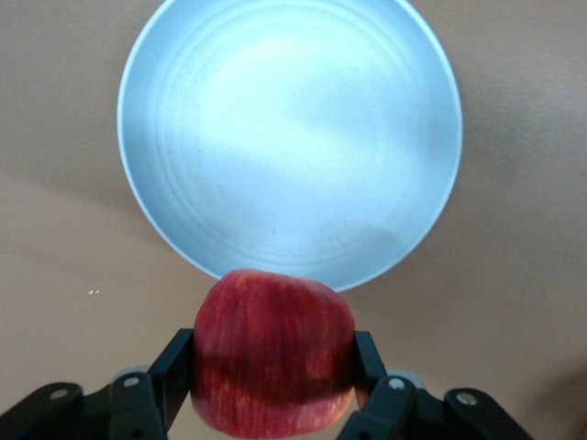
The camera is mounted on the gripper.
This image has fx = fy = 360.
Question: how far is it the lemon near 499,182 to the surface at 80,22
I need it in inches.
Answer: This image doesn't seem to have a lemon in it.

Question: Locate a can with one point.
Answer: I don't see the can anywhere in the frame.

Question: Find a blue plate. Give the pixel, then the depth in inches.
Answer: 291,138, 8.9 inches

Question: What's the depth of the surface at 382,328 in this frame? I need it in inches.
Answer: 11.6 inches

